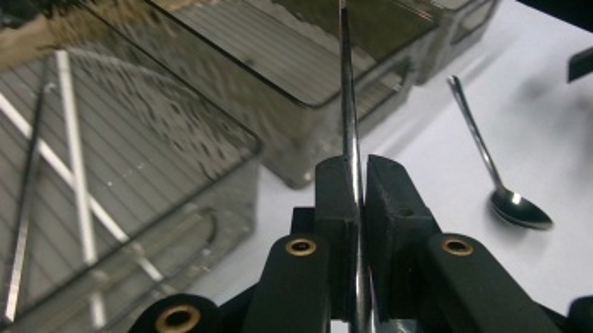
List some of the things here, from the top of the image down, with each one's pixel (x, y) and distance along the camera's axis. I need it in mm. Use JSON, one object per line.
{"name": "white chopstick", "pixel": [74, 139], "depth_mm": 253}
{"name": "silver spoon", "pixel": [513, 208], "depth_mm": 262}

